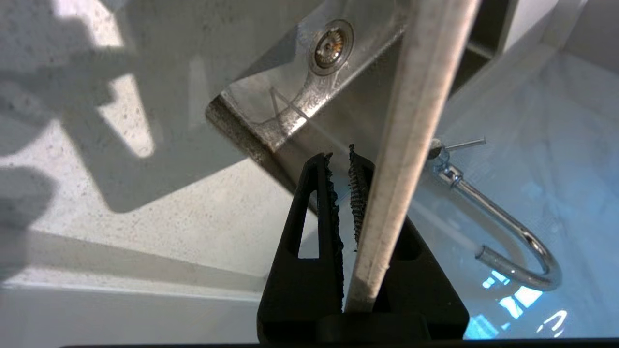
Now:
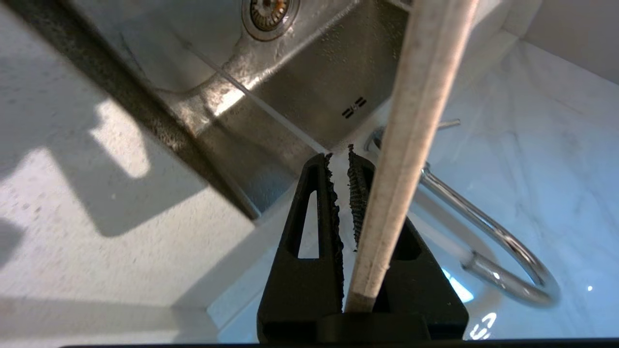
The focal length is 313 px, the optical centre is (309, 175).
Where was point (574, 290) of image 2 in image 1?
[592, 280]
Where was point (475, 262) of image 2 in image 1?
[483, 254]
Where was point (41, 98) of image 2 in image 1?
[224, 163]
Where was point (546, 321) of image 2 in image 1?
[562, 304]
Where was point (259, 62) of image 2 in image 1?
[321, 91]
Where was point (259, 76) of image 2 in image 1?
[321, 102]
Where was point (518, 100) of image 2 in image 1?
[552, 110]
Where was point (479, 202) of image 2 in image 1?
[508, 203]
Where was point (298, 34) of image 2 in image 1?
[352, 65]
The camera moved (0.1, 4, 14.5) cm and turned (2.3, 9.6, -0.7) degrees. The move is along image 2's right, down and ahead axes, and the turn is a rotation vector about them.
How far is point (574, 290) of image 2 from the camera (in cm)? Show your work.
Same point in image 1: (592, 280)
Lens distortion: small
Corrected for the turn = (592, 280) rotated by (-2.3, -9.6, 0.7) degrees = (510, 283)
Disparity in x = 510 - 574 = -64 px
Pixels from centre = 510 - 309 = 201 px
Depth = (focal length * move right - pixels from centre * move ahead) / disparity = (313 * 0.1 - 201 * 14.5) / (-64) = (31.3 - 2914.5) / (-64) = -2883.2 / (-64) = 45.0 cm
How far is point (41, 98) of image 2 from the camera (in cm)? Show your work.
Same point in image 1: (224, 163)
Lens distortion: small
Corrected for the turn = (224, 163) rotated by (-2.3, -9.6, 0.7) degrees = (165, 174)
Disparity in x = 165 - 41 = 124 px
Pixels from centre = 165 - 309 = -144 px
Depth = (focal length * move right - pixels from centre * move ahead) / disparity = (313 * 0.1 - (-144) * 14.5) / 124 = (31.3 - (-2088)) / 124 = 2119.3 / 124 = 17.1 cm
